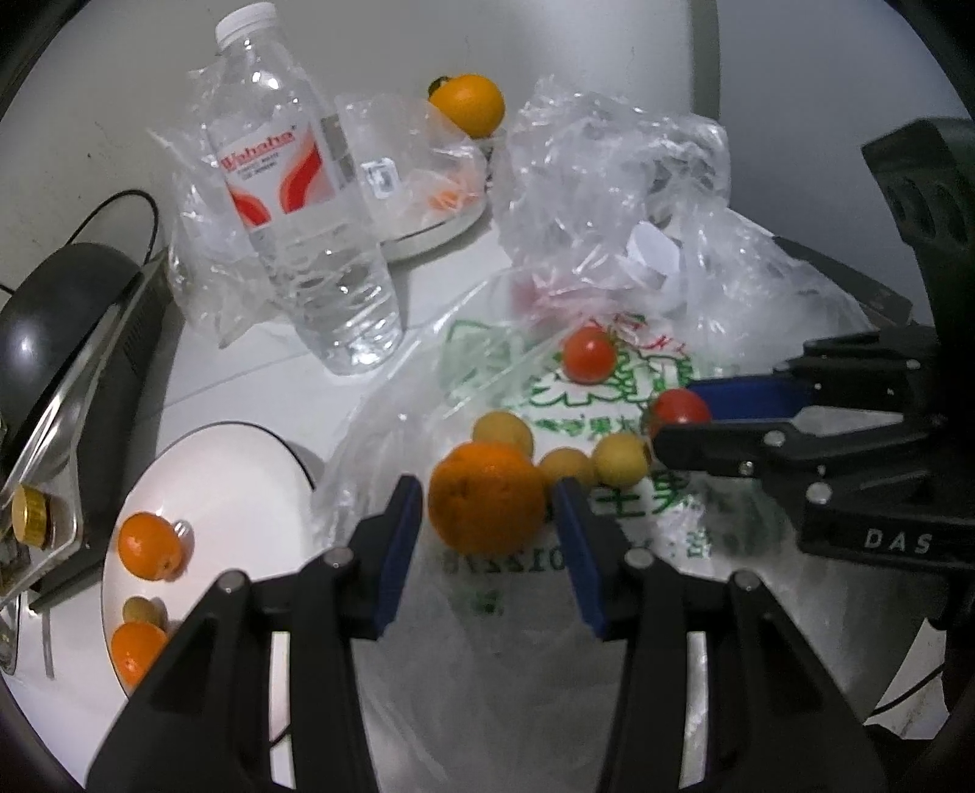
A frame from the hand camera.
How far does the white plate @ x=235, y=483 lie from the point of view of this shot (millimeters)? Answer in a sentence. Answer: The white plate @ x=235, y=483 has a depth from the camera of 167 millimeters.
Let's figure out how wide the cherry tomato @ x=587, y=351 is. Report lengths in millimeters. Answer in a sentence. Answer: To fit around the cherry tomato @ x=587, y=351, the fingers should spread 28 millimeters.
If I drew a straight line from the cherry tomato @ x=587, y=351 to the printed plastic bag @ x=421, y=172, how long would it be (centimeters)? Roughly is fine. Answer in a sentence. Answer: The real-world distance between the cherry tomato @ x=587, y=351 and the printed plastic bag @ x=421, y=172 is approximately 21 centimeters.
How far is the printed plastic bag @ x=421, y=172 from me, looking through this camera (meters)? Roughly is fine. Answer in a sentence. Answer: The printed plastic bag @ x=421, y=172 is at a depth of 0.26 meters.
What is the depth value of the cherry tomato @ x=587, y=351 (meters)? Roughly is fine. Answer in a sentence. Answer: The camera is separated from the cherry tomato @ x=587, y=351 by 0.18 meters.
